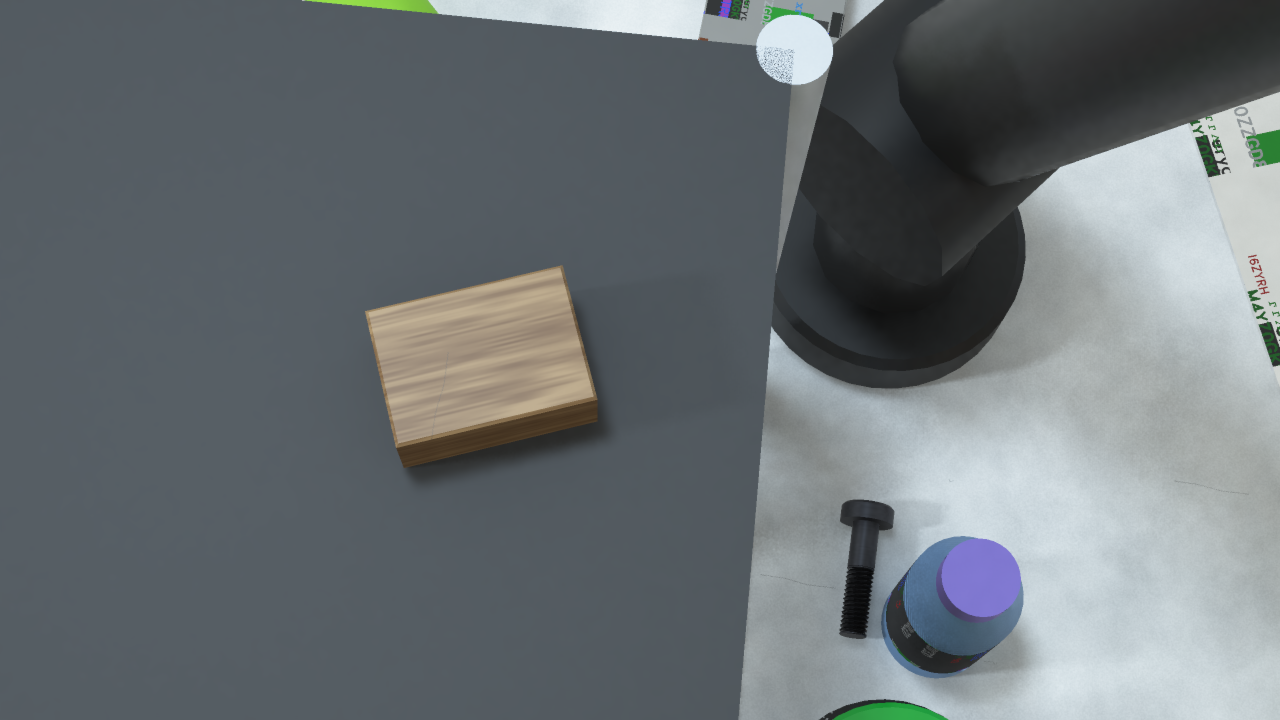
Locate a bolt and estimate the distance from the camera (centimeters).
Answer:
(861, 560), 83.1 centimeters

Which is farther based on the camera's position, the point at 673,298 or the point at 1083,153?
the point at 1083,153

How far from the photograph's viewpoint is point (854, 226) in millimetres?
737

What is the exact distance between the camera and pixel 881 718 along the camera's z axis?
0.719 meters

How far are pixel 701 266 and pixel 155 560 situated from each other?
16.5cm

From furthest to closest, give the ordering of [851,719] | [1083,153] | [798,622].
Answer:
1. [798,622]
2. [851,719]
3. [1083,153]

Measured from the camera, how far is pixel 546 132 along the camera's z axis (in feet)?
1.793

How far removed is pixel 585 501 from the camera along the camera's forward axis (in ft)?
1.692

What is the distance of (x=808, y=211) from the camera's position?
85.8 centimetres

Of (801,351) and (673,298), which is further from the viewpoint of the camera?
(801,351)

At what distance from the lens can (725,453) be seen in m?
0.520

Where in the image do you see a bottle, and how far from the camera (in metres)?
(952, 606), 0.739 metres

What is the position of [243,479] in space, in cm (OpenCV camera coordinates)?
(-10.4, 3.1, 51.5)

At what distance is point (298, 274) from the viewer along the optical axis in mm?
533

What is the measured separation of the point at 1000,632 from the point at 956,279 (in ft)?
0.514

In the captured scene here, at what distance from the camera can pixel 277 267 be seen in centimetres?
53.3

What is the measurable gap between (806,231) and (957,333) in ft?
0.259

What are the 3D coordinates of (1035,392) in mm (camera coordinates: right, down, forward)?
(176, 14, 872)

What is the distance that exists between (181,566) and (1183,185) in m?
0.557
